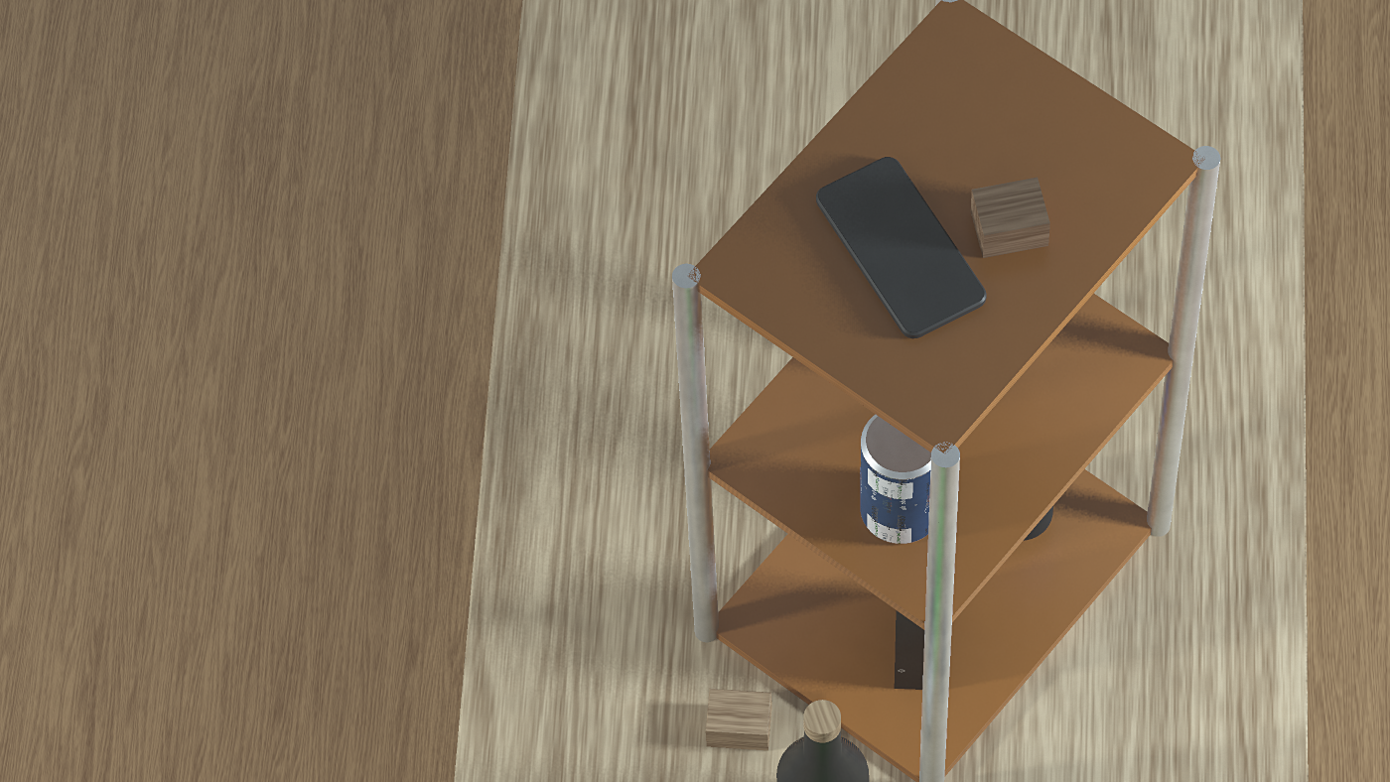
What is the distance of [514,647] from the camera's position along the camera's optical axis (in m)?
4.114

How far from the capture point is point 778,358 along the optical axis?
13.926 feet

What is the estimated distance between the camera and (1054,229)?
357.5 cm

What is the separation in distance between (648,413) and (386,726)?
841mm

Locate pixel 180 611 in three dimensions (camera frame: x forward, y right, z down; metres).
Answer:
(5.010, -0.551, 0.236)

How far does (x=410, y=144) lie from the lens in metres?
5.282

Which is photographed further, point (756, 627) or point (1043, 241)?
point (756, 627)

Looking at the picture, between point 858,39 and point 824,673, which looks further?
point 858,39

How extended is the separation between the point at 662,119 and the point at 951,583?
2.782 feet

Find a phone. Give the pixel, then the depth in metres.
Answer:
(901, 247), 3.562 metres

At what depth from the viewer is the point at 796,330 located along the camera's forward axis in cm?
353.9

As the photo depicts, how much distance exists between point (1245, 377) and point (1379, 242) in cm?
101.1

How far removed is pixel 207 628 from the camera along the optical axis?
16.402 ft

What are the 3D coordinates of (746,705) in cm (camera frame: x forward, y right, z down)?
(404.2, 4.4, 27.1)

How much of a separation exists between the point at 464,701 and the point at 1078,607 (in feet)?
1.786

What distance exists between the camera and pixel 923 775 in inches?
156.88

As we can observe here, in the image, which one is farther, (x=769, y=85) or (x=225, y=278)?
(x=225, y=278)

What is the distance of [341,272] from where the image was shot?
17.076 ft

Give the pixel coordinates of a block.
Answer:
(1010, 217)
